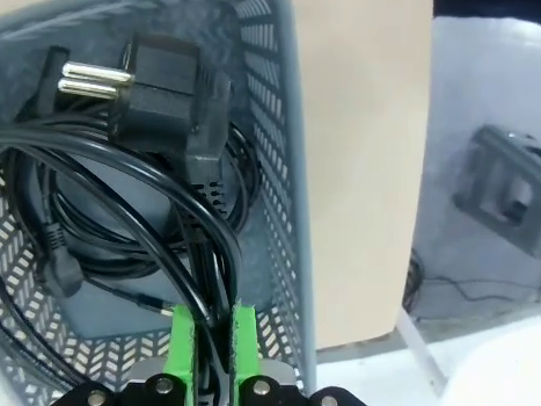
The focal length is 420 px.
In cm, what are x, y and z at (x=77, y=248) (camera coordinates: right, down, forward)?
(-16.7, 3.9, 33.6)

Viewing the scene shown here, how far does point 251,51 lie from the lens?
10.31 inches

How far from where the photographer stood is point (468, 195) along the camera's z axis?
1.490 m

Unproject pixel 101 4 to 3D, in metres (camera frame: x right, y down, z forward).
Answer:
(-0.081, -0.097, 0.177)

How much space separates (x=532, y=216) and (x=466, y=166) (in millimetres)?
317

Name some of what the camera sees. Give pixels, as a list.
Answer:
- chunky plug (169, 77)

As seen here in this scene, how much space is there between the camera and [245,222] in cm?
35.0

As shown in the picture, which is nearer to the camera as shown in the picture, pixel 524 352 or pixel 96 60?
pixel 96 60

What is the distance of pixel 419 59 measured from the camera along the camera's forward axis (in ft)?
1.082

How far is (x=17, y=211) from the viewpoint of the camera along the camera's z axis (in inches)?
11.74

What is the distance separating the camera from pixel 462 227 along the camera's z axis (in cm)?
156.8

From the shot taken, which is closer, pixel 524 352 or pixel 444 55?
pixel 524 352

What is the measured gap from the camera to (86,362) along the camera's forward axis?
36.2cm

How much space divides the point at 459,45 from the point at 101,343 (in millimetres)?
1353

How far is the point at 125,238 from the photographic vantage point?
1.108 feet

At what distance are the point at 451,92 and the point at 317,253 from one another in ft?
3.787

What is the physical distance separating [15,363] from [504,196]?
5.231 feet
